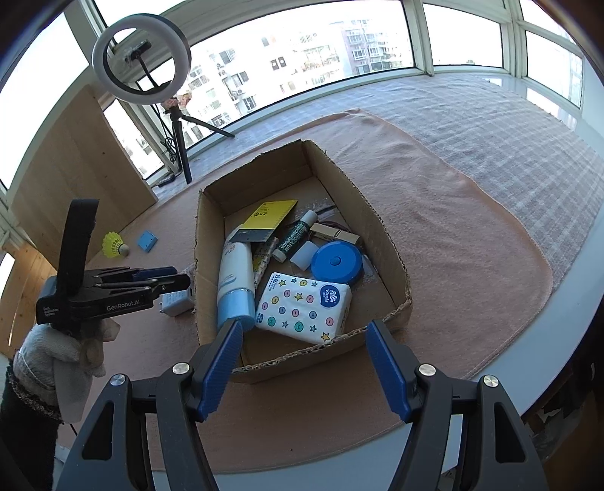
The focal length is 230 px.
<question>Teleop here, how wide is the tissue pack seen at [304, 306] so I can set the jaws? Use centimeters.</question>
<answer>5.2 centimeters</answer>
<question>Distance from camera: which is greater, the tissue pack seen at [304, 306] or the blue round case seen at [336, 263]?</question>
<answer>the blue round case</answer>
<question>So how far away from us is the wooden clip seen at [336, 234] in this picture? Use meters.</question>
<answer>0.240 meters</answer>
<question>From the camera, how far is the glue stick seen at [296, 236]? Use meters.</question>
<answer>0.258 meters</answer>
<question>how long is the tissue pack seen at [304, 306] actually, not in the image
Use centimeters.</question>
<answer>7.6 centimeters</answer>
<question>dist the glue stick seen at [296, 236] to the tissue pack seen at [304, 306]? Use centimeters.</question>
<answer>9.6 centimeters</answer>
